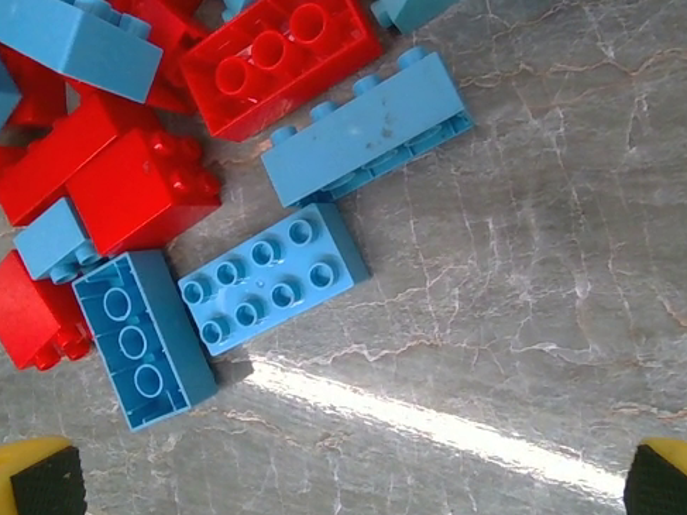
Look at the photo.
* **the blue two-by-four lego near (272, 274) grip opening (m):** 0.030
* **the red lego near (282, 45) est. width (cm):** 3.5
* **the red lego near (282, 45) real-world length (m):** 0.066
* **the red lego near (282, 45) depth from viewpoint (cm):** 18.5
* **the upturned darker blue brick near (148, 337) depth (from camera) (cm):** 21.0
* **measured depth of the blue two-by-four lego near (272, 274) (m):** 0.193
